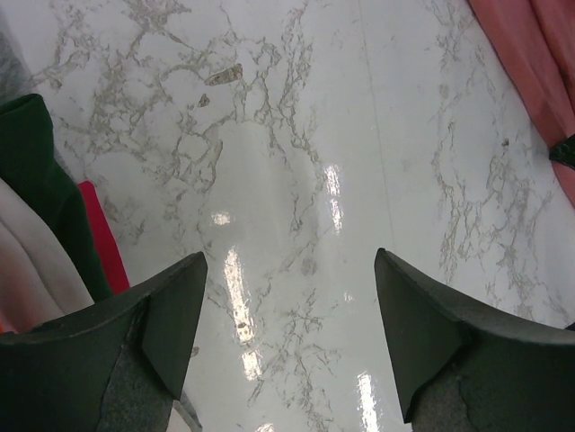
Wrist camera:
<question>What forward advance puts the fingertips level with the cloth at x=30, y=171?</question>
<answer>roughly 1.5 cm</answer>
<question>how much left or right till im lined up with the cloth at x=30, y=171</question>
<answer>left: 9.5 cm</answer>
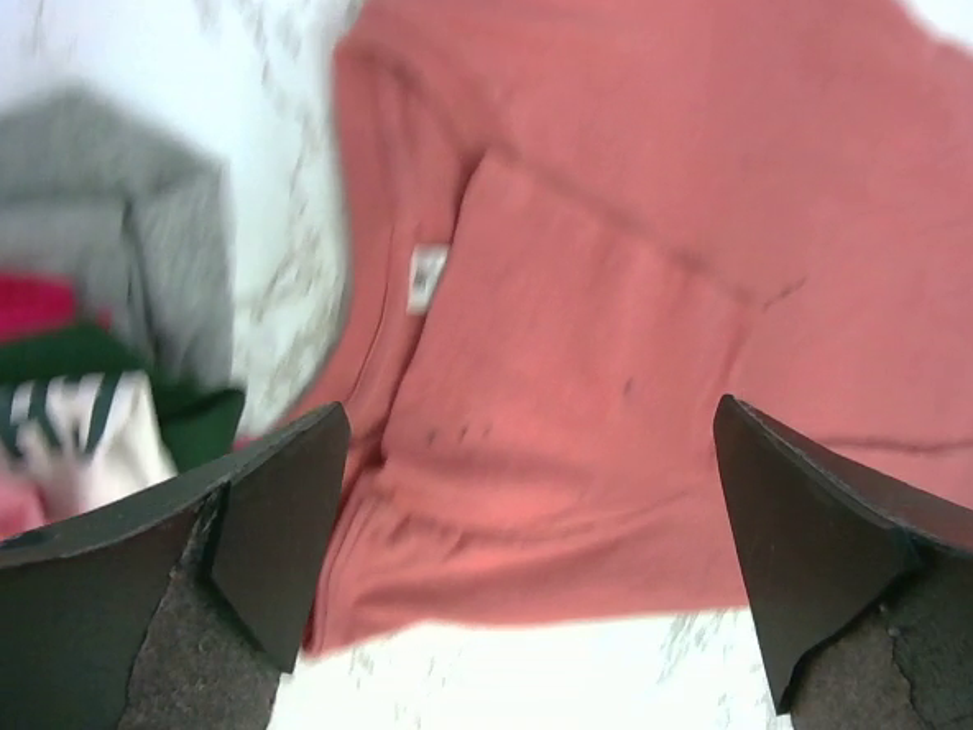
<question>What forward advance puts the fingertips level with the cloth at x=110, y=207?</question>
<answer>roughly 8.6 cm</answer>
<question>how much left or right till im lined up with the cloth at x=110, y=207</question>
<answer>left: 13.8 cm</answer>
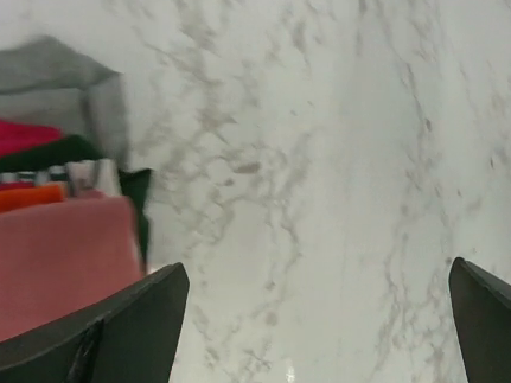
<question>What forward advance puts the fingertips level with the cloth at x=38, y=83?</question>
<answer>roughly 17.9 cm</answer>
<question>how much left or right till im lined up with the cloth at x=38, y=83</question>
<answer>left: 18.3 cm</answer>
